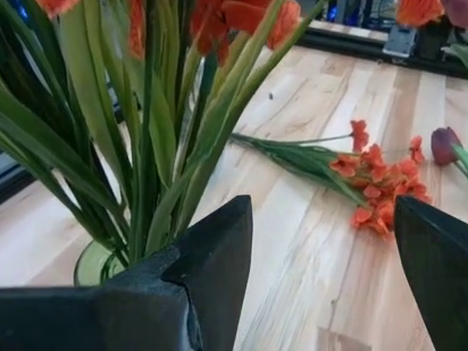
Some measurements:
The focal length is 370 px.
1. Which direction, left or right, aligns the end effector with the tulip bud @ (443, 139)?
The tulip bud @ (443, 139)? right.
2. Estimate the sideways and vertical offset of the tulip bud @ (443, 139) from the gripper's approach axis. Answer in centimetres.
You'd move 17.4 centimetres right and 8.4 centimetres down.
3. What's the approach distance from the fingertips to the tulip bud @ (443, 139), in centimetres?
Roughly 32.5 centimetres.
